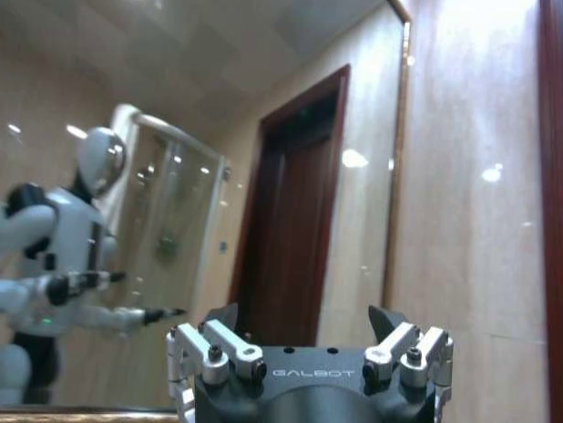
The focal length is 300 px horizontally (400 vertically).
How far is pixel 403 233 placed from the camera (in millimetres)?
1044

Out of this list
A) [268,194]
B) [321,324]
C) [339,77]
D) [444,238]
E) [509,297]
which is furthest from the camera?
[268,194]

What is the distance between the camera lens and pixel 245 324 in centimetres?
161.1

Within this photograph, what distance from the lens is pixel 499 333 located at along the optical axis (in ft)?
2.459

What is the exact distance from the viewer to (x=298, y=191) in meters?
1.679

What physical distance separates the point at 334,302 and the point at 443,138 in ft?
1.979

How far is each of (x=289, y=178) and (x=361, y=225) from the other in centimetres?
68.7

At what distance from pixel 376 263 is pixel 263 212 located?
909 mm

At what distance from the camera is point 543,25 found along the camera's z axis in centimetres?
84.6

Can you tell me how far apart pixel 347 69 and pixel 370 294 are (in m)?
0.881

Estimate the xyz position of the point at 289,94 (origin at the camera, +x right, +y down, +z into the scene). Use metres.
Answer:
(0.045, -0.537, 1.803)

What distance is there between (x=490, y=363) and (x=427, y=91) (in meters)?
0.735

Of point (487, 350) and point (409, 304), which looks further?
point (409, 304)

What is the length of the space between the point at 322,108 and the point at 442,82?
688 millimetres

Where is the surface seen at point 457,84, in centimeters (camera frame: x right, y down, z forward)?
(62.1, -33.6, 102.2)

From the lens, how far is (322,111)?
167.1cm

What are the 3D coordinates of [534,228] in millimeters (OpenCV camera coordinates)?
(668, 33, 757)

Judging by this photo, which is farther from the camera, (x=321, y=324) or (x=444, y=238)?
(x=321, y=324)

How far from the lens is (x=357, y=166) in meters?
1.271

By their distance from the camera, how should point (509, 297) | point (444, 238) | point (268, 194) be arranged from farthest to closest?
point (268, 194) → point (444, 238) → point (509, 297)

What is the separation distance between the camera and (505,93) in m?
0.896

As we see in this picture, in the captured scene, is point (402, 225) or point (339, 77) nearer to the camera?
point (402, 225)

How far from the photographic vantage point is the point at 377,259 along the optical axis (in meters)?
1.082
